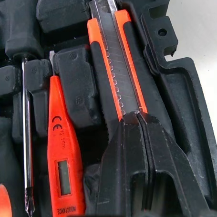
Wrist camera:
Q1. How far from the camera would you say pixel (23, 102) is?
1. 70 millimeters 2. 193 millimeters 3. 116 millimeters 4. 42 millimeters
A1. 3

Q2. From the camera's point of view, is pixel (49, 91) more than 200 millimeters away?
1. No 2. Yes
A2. 1

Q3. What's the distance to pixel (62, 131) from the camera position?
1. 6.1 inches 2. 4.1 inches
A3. 2

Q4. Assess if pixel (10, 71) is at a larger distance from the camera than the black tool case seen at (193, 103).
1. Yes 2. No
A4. 1

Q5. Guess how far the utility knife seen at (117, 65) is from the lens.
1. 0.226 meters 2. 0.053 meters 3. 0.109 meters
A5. 3

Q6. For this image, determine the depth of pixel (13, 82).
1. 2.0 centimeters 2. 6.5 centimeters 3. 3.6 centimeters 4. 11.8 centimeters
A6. 4

